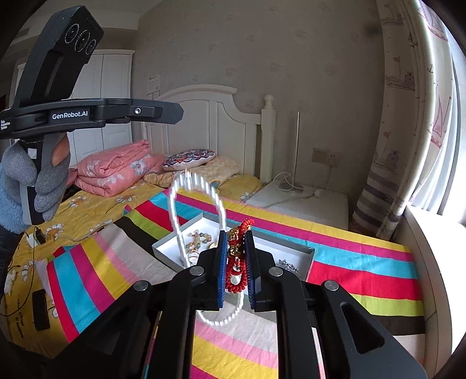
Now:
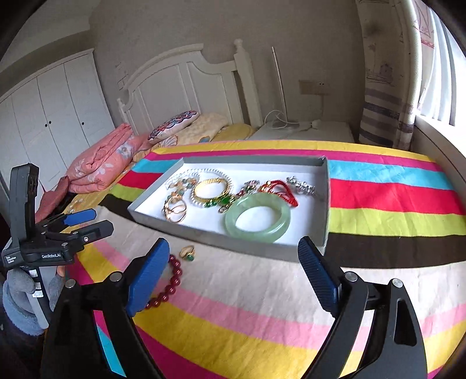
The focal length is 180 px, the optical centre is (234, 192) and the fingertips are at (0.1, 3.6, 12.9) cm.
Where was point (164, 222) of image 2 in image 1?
[181, 267]
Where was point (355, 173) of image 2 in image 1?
[334, 259]
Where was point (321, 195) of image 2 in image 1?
[302, 275]
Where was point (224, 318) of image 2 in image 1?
[223, 343]
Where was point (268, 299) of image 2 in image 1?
[253, 335]
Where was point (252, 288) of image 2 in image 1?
[244, 328]
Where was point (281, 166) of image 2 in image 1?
[279, 244]
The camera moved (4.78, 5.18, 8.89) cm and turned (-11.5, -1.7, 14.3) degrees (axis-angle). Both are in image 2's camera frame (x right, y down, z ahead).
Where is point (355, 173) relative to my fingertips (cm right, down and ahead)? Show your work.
Match in image 1: (334, 259)
Lens distortion: too large to triangulate
Depth by eye ≈ 25.1 cm
Right of the camera ≈ 20.2 cm
Down from the camera ≈ -3.0 cm
From the fingertips = (right, down, depth) - fingertips = (20.2, -3.0, 25.1) - (0.1, 3.6, 12.9) = (20.1, -6.6, 12.2) cm
If I closed now, would that point be between the fingertips? no
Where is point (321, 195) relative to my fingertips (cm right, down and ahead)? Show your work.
Match in image 1: (302, 275)
Lens distortion: too large to triangulate
Depth by eye ≈ 22.3 cm
Right of the camera ≈ 11.8 cm
Down from the camera ≈ 0.5 cm
From the fingertips = (right, down, depth) - fingertips = (11.8, 0.5, 22.3) - (0.1, 3.6, 12.9) = (11.7, -3.1, 9.4) cm
If I closed now, would that point be between the fingertips? no
